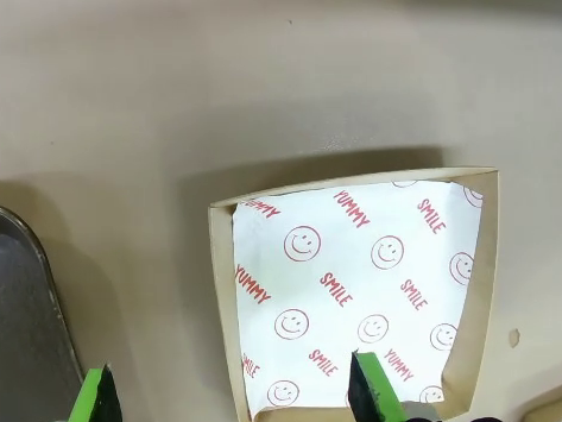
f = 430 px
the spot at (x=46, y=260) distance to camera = 7.0 inches.
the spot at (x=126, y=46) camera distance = 7.0 inches.
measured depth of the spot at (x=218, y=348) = 8.6 inches.
